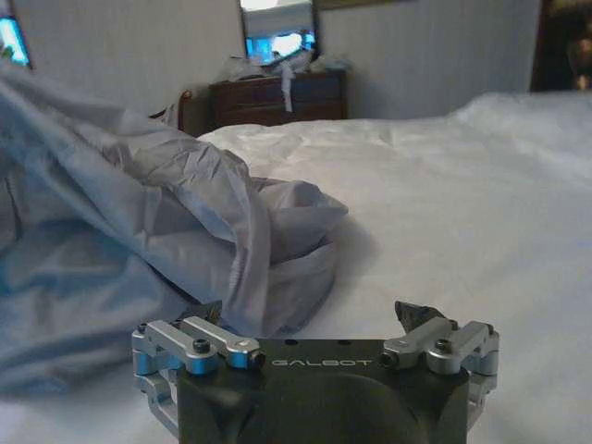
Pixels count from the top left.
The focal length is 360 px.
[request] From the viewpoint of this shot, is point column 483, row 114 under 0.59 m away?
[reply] No.
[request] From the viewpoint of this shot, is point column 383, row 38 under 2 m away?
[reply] No.
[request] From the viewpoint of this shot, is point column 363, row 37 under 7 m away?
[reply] Yes.
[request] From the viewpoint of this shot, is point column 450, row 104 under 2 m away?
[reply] No.
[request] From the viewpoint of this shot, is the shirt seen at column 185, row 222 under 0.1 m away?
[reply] No.
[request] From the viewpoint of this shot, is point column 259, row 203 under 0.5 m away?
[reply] Yes.
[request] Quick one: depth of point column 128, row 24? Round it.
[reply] Point column 128, row 24 has a depth from the camera of 3.6 m.
